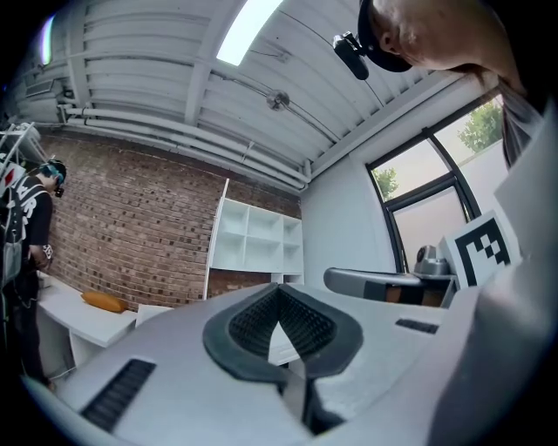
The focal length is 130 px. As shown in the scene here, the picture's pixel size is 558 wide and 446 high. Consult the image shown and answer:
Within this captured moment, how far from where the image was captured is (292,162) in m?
2.058

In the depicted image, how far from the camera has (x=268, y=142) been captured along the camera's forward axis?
5.610 ft

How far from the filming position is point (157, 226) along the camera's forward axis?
101.8cm

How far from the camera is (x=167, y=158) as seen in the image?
124.1 cm

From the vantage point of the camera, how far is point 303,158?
1.997m

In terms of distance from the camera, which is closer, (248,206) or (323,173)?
(248,206)

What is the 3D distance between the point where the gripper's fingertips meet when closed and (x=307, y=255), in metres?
1.879

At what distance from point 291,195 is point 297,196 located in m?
0.149

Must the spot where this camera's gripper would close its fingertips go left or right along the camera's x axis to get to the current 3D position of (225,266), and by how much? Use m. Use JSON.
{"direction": "left", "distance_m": 0.515}

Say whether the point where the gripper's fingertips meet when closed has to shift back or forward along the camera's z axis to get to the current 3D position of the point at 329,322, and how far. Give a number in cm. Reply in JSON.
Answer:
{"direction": "back", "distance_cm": 5.4}

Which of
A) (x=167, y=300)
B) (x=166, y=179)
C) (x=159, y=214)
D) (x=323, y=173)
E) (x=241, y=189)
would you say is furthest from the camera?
(x=323, y=173)

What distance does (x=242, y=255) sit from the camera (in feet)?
3.723

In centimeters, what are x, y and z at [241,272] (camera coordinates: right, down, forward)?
(-41.4, 55.5, 135.8)

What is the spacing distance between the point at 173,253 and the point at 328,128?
2.301 m

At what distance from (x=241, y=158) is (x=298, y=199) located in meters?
1.226

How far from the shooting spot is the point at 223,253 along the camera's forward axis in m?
1.252

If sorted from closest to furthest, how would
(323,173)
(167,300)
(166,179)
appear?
(167,300) → (166,179) → (323,173)

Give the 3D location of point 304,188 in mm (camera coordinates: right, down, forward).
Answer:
(416, -536, 2064)

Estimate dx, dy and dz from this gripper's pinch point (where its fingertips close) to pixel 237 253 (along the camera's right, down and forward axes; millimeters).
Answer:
(-430, 277, 1180)

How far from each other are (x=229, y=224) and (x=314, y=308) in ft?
4.686

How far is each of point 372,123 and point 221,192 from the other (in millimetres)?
2069

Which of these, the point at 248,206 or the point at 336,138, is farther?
the point at 336,138

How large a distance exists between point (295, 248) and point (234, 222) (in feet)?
2.556

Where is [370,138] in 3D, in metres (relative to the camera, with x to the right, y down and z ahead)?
(1.178, -1.074, 1.333)

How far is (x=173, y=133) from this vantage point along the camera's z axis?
1.071 m

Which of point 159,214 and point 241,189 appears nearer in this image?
point 159,214

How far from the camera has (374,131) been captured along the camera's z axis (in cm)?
121.1
